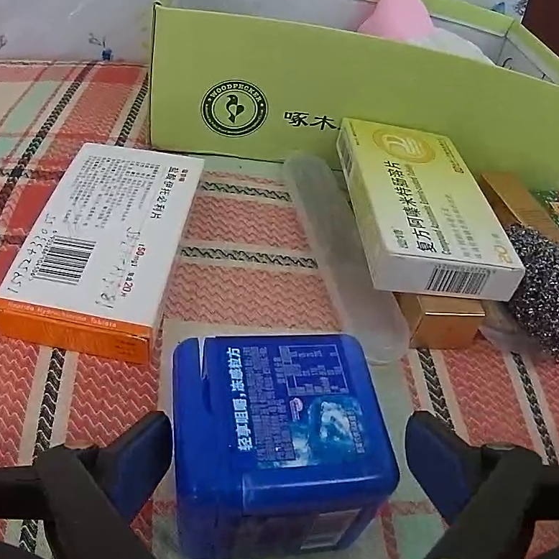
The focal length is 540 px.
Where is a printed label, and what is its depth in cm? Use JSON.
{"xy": [285, 437], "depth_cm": 12.7}
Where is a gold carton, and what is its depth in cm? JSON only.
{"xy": [443, 314], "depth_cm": 21.9}
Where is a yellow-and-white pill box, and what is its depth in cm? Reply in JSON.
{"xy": [425, 206], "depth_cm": 23.6}
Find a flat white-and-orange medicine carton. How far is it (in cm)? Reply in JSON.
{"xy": [94, 250], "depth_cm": 21.2}
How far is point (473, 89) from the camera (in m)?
0.277
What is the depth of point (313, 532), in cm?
13.2
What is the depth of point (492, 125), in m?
0.295
